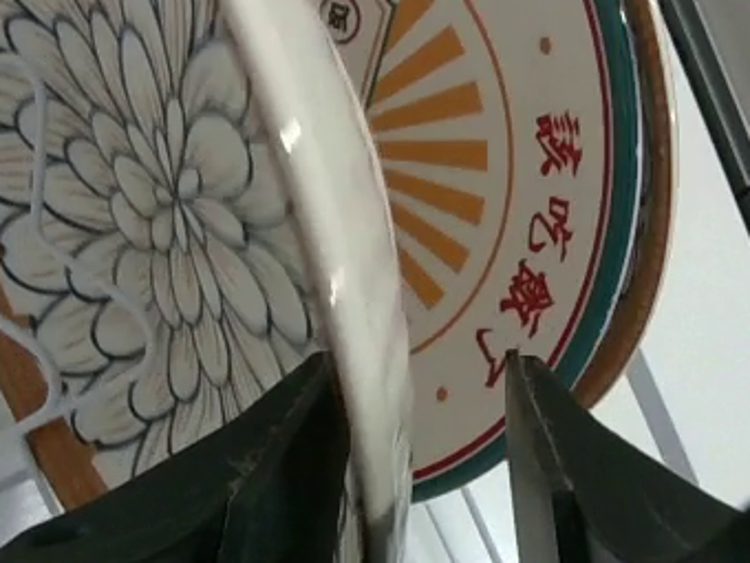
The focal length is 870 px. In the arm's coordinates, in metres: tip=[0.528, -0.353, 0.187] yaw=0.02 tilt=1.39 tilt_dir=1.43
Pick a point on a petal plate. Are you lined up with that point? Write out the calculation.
Petal plate: at (144, 182)
Going straight down, the gripper lands at: (62, 513)
Gap right in the picture ≈ -0.037 m (as if seen from straight overhead; perspective puts the point's pixel right of the landing spot)
Gap up in the picture ≈ 0.046 m
Picture right, in the arm's axes = (cos(yaw), sin(yaw)) = (cos(0.02), sin(0.02)) = (1.000, 0.020)
Picture up, in the arm's axes = (-sin(yaw), cos(yaw)) = (-0.020, 1.000)
Move = gap right × picture right + gap up × picture up = -0.037 × (1.000, 0.020) + 0.046 × (-0.020, 1.000) = (-0.038, 0.045) m
Goal = tip + move = (0.528, -0.353) + (-0.038, 0.045) = (0.490, -0.308) m
Distance to move = √((-0.038)² + 0.045²) = 0.059 m
Lined up (within 0.02 m)? 0.059 ≥ 0.02, so no
